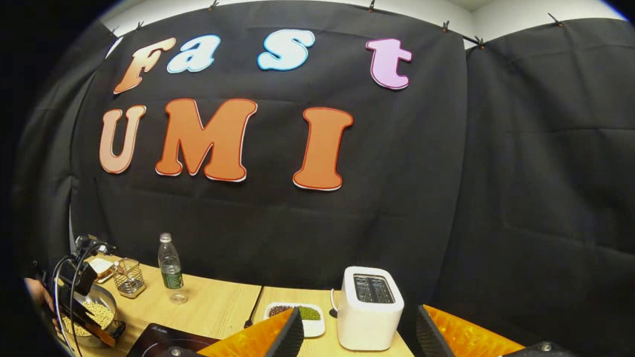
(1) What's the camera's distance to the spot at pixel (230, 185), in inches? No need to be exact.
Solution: 29
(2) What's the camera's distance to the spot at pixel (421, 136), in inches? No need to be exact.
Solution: 31
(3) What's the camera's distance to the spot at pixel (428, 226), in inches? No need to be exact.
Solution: 32
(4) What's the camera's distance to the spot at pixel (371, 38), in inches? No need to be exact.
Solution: 31
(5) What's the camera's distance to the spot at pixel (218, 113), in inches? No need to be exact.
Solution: 29
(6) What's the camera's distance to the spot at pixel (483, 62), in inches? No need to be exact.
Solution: 30
